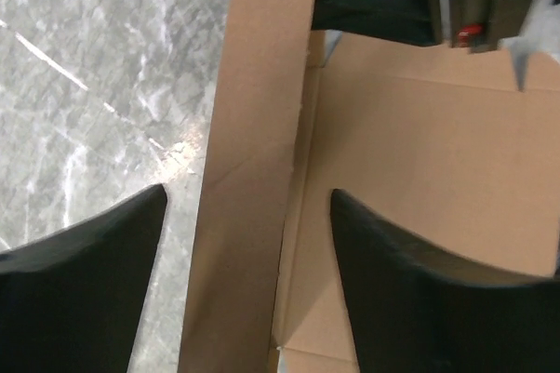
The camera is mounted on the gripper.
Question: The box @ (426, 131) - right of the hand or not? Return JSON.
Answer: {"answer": true}

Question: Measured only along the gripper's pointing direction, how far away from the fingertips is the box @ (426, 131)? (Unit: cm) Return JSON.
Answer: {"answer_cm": 9.5}

